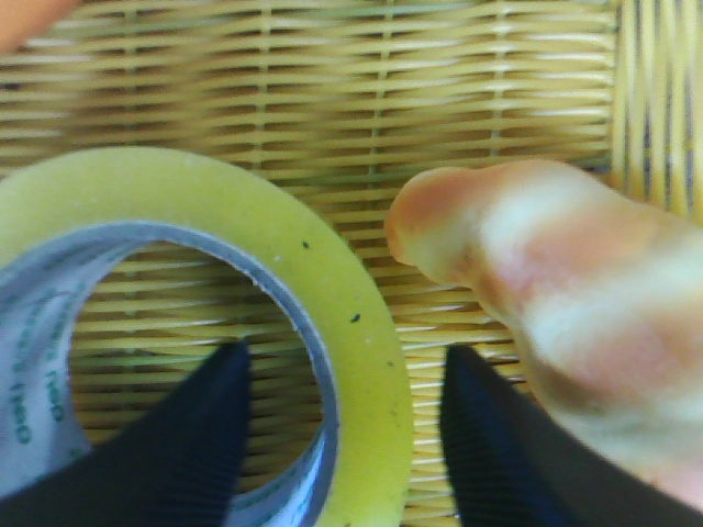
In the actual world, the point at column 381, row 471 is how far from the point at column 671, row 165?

12.2 cm

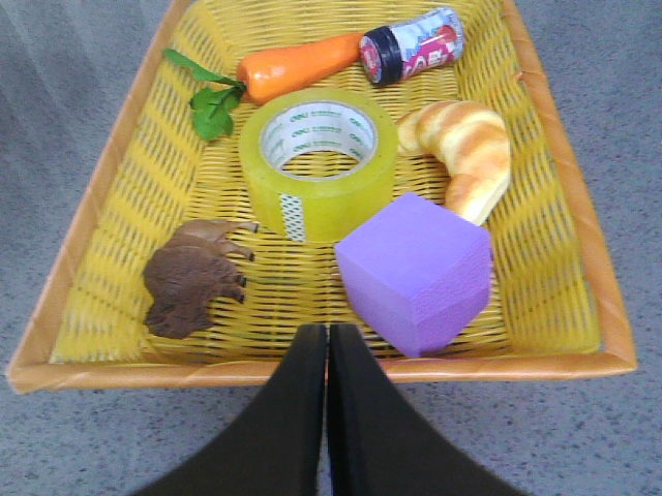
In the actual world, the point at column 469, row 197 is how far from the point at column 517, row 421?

13.5 cm

